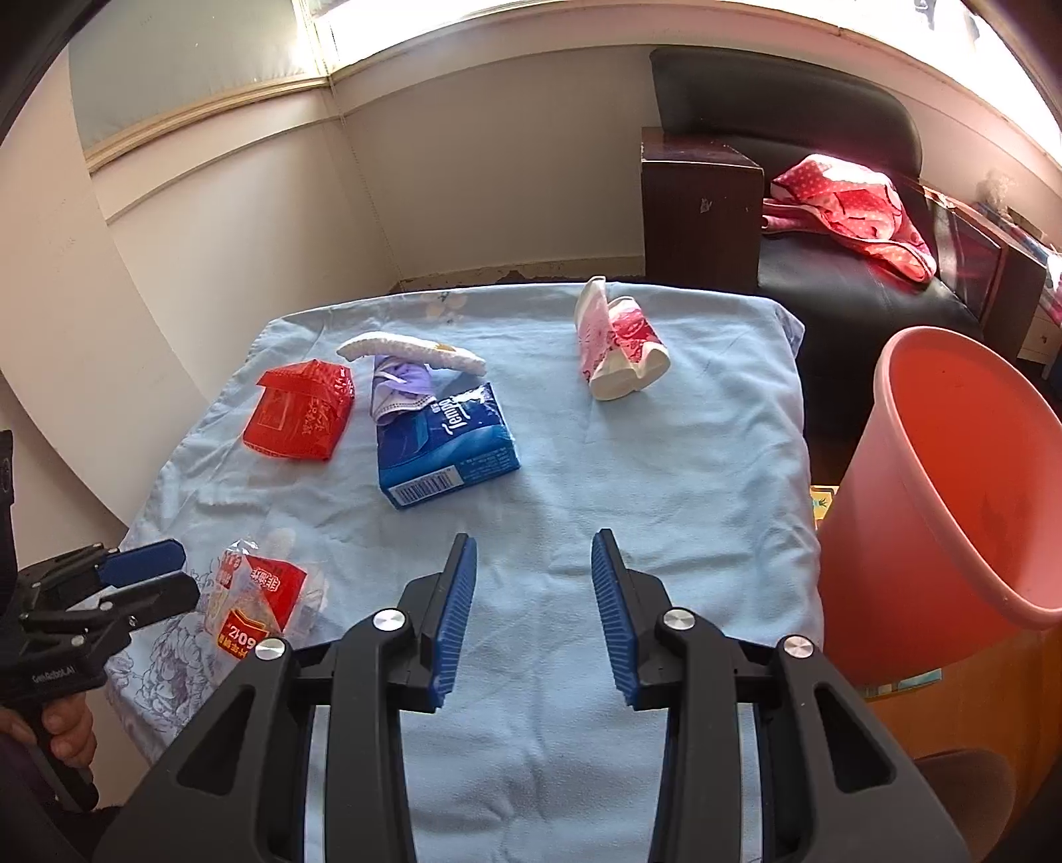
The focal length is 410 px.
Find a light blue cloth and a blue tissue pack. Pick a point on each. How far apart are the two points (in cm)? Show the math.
Light blue cloth: at (532, 765), depth ~ 11.8 cm
Blue tissue pack: at (444, 447), depth ~ 21.0 cm
Offset in the image plane ~ 12.7 cm
Depth offset = 21.0 - 11.8 = 9.2 cm
Distance = sqrt(offset in the image plane**2 + depth offset**2) = sqrt(12.7**2 + 9.2**2) = 15.7 cm
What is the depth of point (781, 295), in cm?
54.4
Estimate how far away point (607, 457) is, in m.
0.220
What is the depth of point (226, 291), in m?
0.755
